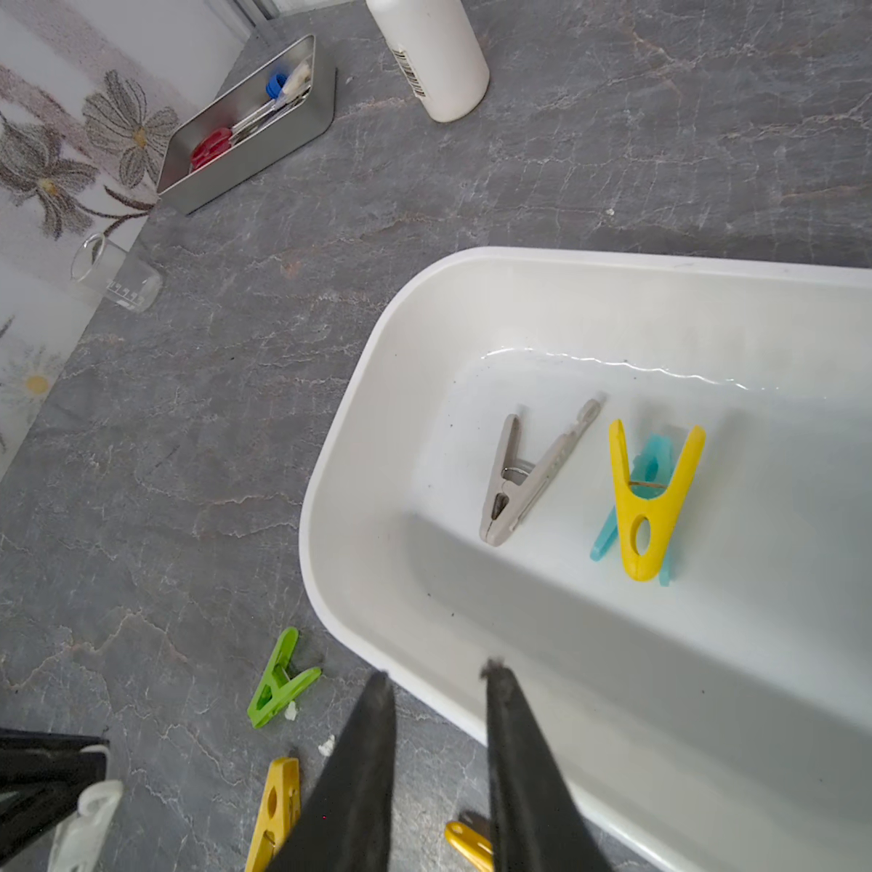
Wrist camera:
Q1. Does the robot need to move its hand up or down, as its camera sees things, to point at the white clothespin at (x=93, y=817)?
A1. Down.

Q2. Which way to the white clothespin at (x=93, y=817) from the tool tip, left or right?
A2. Left.

Q3. how far do the fingers have to go forward to get to the white clothespin at (x=93, y=817)
(Unit: mm)
A3. 44 mm.

